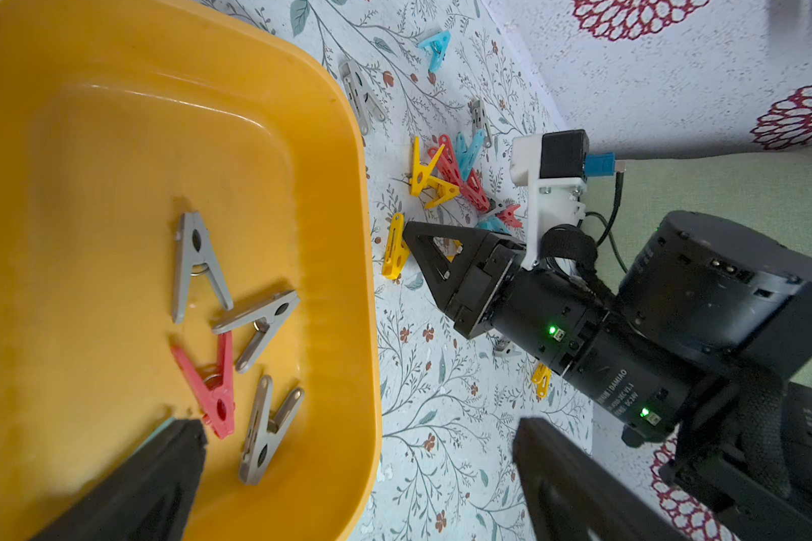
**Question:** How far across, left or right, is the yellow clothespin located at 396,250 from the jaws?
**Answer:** 2.6 cm to the right

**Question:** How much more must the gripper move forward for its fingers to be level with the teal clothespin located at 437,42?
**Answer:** about 36.8 cm

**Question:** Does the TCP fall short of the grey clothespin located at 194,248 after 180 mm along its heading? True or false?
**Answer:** false

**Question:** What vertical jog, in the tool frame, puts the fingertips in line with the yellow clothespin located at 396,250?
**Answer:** 4.9 cm down

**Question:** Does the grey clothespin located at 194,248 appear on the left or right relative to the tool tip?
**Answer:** left

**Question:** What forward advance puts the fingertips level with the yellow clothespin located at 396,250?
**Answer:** about 19.9 cm

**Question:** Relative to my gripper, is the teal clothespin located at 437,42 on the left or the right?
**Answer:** right

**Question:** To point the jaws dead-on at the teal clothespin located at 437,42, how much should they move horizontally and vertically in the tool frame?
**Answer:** 7.9 cm to the right / 10.7 cm up

